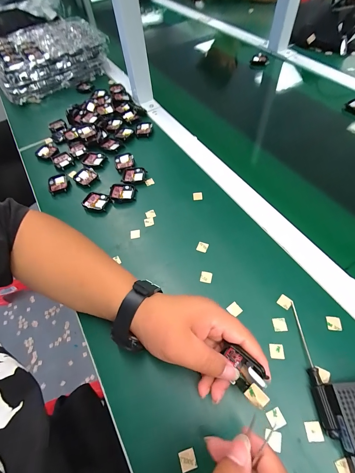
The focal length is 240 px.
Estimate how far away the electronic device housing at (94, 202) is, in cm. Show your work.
Edge pixels: (82, 201), (109, 201)
Physical size parallel to the image plane ≈ 4.8 cm
Apparent size = 109 − 82 = 27 px
Distance = focal length × physical size / apparent size = 240 × 4.8 / 27 = 42.7 cm
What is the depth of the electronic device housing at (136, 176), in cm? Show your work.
Edge pixels: (122, 175), (146, 175)
Physical size parallel to the image plane ≈ 4.6 cm
Apparent size = 146 − 122 = 24 px
Distance = focal length × physical size / apparent size = 240 × 4.6 / 24 = 46.0 cm
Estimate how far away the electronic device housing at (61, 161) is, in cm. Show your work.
Edge pixels: (54, 166), (72, 156)
Physical size parallel to the image plane ≈ 4.2 cm
Apparent size = √((72 − 54)² + (166 − 156)²) = 21 px
Distance = focal length × physical size / apparent size = 240 × 4.2 / 21 = 48.0 cm
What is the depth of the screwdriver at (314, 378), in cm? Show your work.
Edge pixels: (293, 302), (323, 430)
Physical size parallel to the image plane ≈ 14.7 cm
Apparent size = √((323 − 293)² + (430 − 302)²) = 131 px
Distance = focal length × physical size / apparent size = 240 × 14.7 / 131 = 26.9 cm
